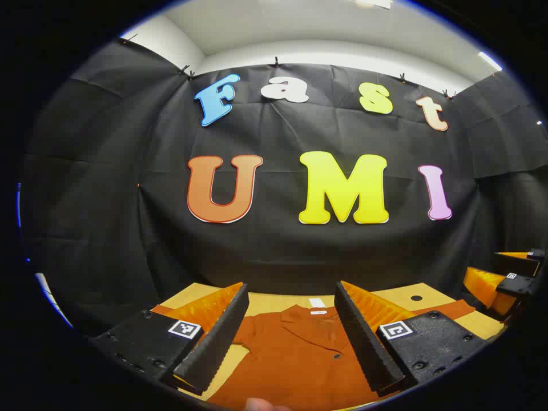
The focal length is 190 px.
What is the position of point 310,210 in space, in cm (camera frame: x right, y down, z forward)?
(12.5, 1.9, 62.5)

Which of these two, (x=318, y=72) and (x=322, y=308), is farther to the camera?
(x=318, y=72)

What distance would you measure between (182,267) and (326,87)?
1161mm

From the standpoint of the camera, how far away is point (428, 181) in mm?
561

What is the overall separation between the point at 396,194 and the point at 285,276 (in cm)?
56.0

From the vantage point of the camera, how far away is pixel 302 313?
1.581ft

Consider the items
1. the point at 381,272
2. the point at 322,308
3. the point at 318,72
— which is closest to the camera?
the point at 322,308

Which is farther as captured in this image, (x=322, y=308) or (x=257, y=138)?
(x=257, y=138)

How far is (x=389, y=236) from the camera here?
1.896 feet

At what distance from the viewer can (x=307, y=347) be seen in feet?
0.987

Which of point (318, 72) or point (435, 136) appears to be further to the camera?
point (318, 72)

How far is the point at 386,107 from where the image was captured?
0.635 metres

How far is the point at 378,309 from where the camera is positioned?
8.1 centimetres

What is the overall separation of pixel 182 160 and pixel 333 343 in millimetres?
898

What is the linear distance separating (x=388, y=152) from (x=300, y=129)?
37.5 cm

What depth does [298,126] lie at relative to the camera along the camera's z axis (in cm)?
67.0

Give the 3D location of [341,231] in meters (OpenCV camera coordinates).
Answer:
(0.234, 0.104, 0.604)

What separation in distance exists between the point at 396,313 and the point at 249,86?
1.013m

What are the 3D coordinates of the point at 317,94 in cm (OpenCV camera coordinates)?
(18.0, -59.0, 68.9)

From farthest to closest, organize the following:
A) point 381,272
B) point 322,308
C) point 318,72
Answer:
point 318,72, point 381,272, point 322,308

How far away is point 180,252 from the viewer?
694mm

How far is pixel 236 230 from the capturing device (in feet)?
2.163

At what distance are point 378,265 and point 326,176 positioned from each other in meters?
0.448
